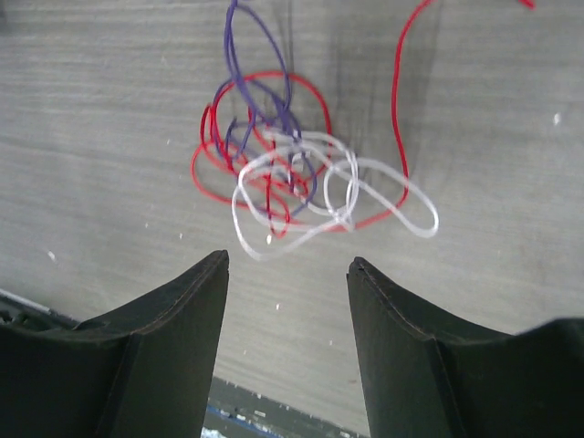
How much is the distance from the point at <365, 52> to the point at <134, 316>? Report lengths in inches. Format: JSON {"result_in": 6.0}
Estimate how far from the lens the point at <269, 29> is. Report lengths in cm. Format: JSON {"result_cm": 18.2}
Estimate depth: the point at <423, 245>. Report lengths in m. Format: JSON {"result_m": 0.207}
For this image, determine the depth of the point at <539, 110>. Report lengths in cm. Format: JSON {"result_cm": 15.4}
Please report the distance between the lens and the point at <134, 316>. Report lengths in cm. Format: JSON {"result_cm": 8.0}
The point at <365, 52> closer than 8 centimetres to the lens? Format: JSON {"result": false}
